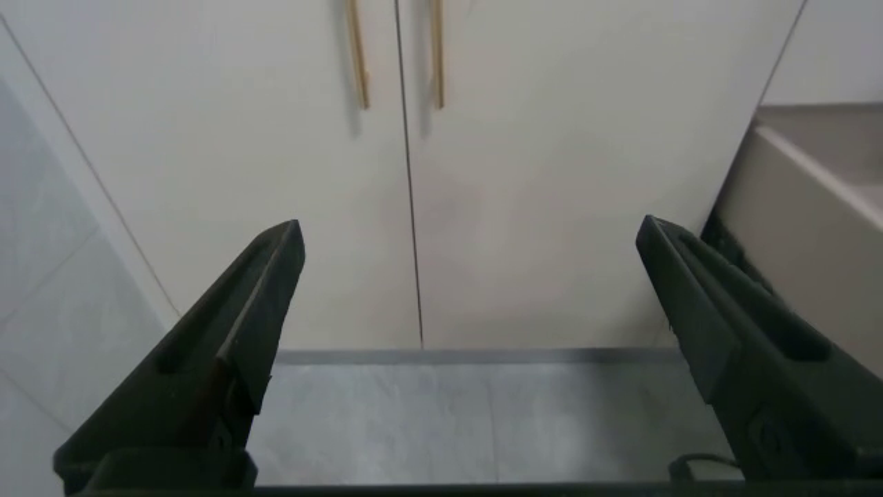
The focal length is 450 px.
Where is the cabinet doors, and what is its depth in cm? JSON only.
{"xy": [553, 180], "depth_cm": 58.3}
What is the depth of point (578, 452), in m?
0.77
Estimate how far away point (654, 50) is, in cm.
48.1
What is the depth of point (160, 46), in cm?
47.3
